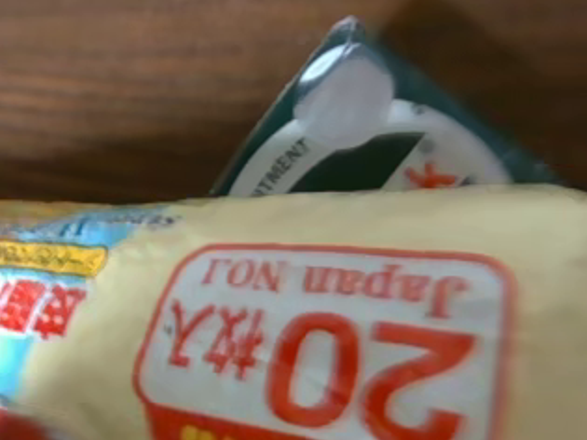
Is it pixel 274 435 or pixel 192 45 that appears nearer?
pixel 274 435

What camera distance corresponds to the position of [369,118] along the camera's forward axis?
0.105 m

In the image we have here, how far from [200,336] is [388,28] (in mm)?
88

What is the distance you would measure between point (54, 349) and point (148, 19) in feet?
0.326

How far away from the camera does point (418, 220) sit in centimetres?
6.8

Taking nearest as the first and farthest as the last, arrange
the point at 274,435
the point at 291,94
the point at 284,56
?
the point at 274,435, the point at 291,94, the point at 284,56

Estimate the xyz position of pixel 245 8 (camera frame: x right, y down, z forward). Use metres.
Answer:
(-0.011, -0.048, 0.141)

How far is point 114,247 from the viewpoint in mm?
81

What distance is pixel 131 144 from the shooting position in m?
0.150

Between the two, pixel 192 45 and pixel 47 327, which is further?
pixel 192 45

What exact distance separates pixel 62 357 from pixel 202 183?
0.244 ft

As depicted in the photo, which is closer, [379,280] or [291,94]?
[379,280]

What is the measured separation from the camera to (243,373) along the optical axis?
6.1 cm

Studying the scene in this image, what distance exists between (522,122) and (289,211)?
0.214 feet

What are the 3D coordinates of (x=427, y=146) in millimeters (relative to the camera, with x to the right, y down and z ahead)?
(22, -12, 102)

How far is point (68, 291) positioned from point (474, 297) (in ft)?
0.168

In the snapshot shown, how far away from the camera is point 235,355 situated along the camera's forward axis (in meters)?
0.063

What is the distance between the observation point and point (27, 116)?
0.528ft

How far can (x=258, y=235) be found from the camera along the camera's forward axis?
7.3cm

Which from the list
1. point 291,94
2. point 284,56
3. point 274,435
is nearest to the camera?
point 274,435

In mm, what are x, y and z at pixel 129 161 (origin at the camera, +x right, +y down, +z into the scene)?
(-41, -15, 150)

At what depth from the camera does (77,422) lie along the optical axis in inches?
2.77
